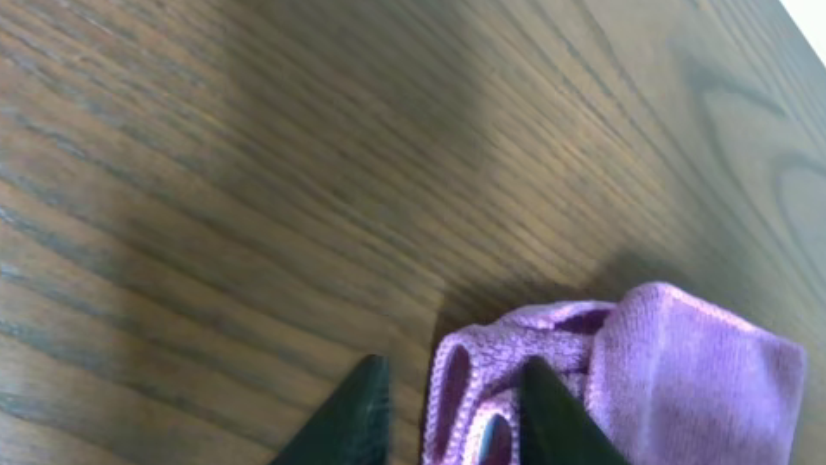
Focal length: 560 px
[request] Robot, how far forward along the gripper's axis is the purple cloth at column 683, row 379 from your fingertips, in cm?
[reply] Around 7.4cm.
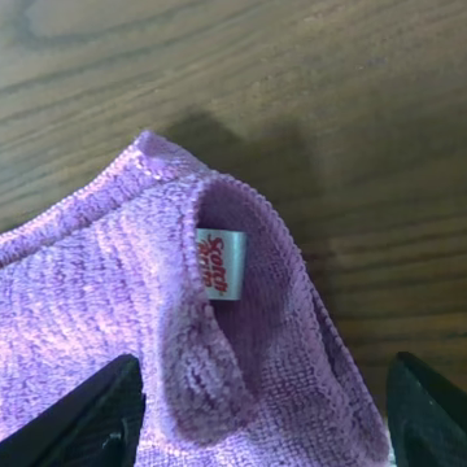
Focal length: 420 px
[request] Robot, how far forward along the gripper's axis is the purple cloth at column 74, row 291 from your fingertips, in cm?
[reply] Around 3.8cm.
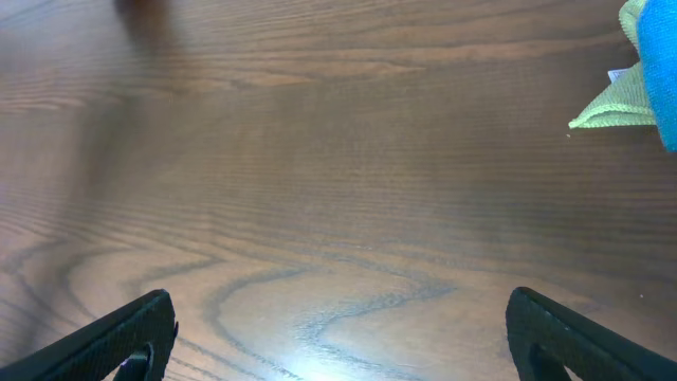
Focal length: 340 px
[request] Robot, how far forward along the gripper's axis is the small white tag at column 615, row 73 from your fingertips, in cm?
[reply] Around 17.9cm.
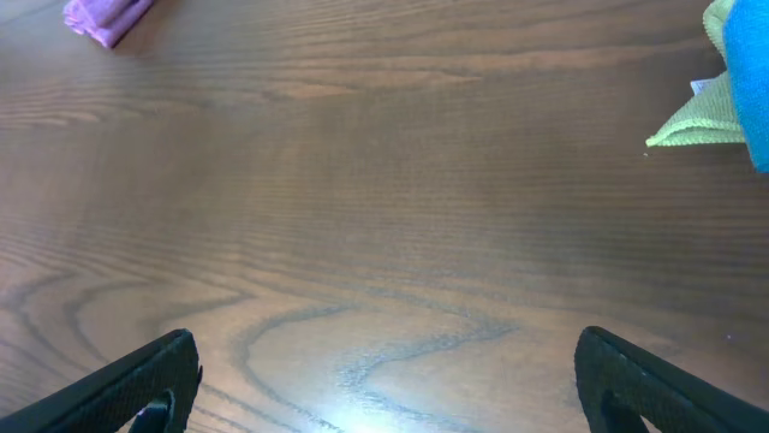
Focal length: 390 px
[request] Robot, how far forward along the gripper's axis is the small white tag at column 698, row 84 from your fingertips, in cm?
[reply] Around 17.9cm.
